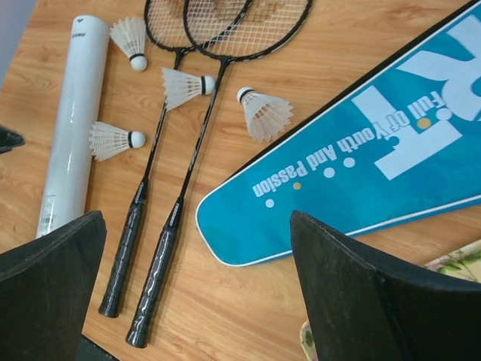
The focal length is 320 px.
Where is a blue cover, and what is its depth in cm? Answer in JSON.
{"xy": [400, 156], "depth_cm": 34.8}
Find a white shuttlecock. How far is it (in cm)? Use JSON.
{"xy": [186, 86], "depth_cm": 46.1}
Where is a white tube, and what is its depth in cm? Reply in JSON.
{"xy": [71, 153], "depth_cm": 50.7}
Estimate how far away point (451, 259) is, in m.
0.32
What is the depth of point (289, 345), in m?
0.37
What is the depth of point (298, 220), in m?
0.13
